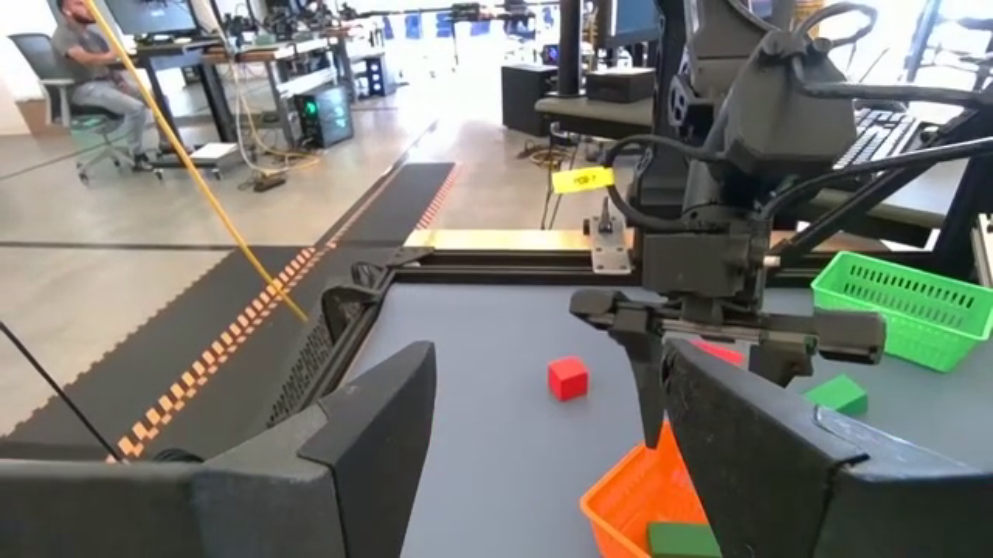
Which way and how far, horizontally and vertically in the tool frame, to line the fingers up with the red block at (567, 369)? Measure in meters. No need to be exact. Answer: Right 0.05 m, then down 0.20 m
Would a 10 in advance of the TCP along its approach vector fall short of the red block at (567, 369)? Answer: Yes
